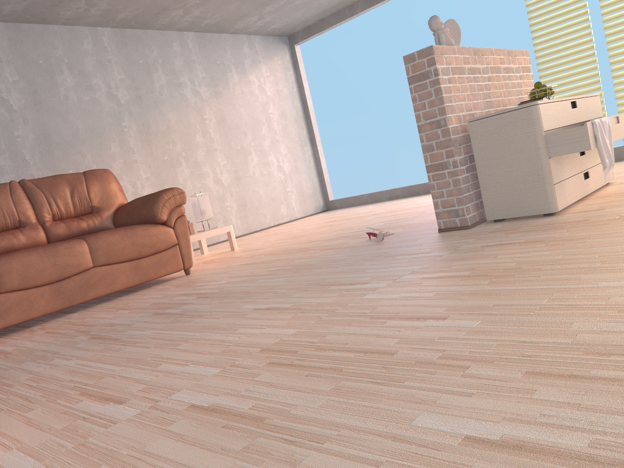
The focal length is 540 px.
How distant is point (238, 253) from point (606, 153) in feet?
9.68

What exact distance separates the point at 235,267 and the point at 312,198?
3844 mm

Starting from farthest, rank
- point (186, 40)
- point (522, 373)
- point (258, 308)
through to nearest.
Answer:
point (186, 40)
point (258, 308)
point (522, 373)

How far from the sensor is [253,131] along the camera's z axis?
6854 mm

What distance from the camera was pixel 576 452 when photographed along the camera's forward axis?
795 millimetres

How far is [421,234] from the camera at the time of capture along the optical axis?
333cm

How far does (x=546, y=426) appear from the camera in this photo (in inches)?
34.8

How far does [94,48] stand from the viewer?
5440mm

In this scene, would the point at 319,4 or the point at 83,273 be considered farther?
the point at 319,4

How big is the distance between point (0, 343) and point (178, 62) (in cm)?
414

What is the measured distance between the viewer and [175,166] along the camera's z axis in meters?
5.99

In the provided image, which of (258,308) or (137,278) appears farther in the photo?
(137,278)

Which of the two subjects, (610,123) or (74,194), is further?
(74,194)

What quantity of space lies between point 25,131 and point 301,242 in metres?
2.75

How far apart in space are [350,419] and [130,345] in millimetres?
1347

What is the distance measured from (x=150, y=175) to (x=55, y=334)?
10.5 feet

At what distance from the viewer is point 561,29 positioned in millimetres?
5192

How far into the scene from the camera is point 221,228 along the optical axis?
16.3ft

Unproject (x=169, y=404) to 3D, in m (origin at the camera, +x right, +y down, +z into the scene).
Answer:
(-0.36, 0.44, 1.38)

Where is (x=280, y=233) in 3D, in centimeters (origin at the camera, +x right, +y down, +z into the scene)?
(-34, -1, 582)

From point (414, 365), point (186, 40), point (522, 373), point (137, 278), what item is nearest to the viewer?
point (522, 373)

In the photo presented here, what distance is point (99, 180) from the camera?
4.32 meters

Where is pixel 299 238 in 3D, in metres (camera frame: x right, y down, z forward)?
(-0.11, 0.04, 4.78)
